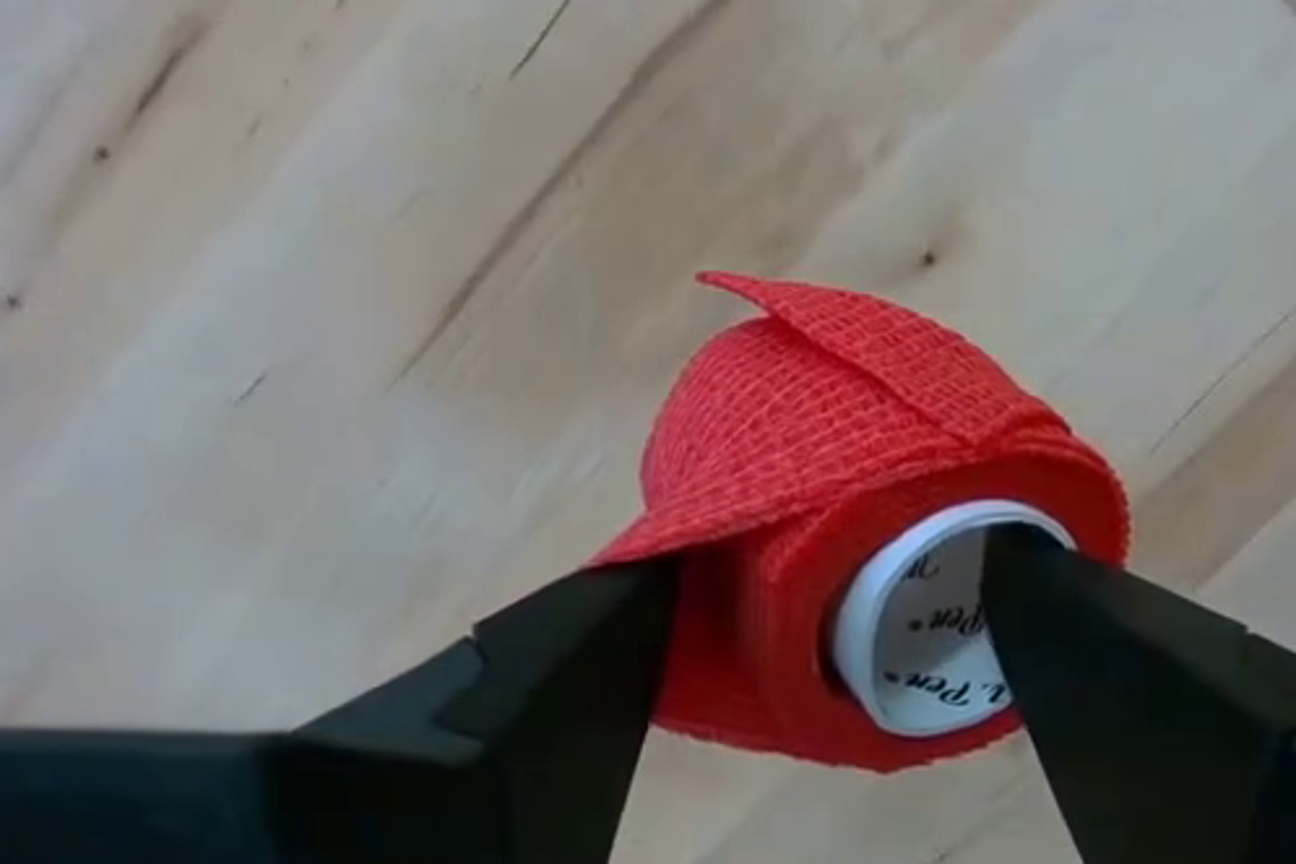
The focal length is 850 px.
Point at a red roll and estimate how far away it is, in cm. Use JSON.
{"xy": [844, 422], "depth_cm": 9.7}
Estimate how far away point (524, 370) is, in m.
0.179
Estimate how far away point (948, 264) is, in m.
0.182
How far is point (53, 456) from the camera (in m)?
0.172
